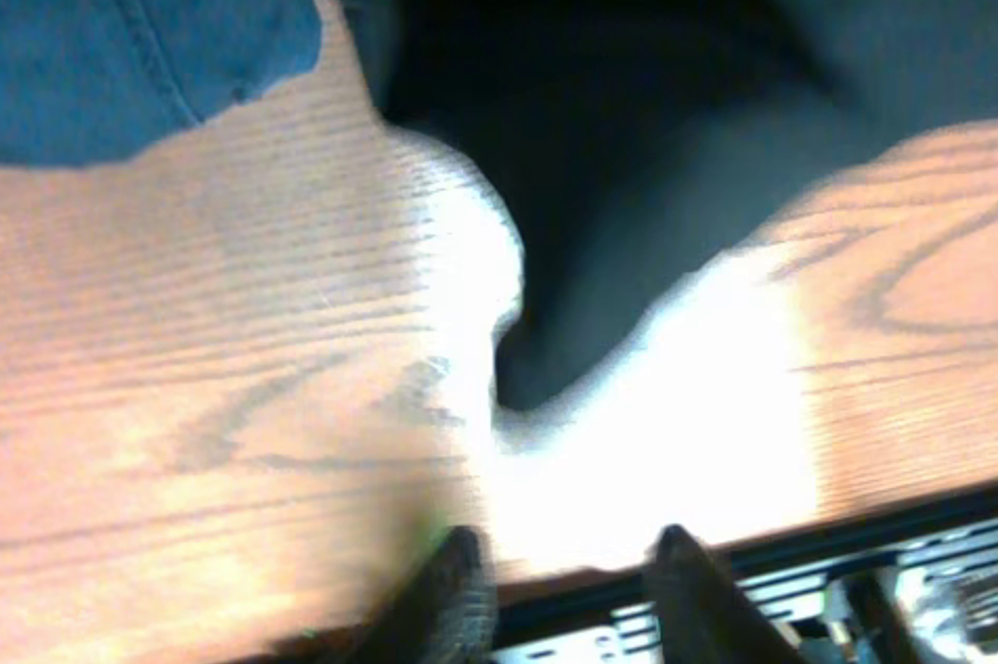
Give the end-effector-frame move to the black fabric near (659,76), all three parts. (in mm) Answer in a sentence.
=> The hand-frame displacement from the fingertips to the black fabric near (659,76) is 27 mm right, 48 mm up and 143 mm forward.
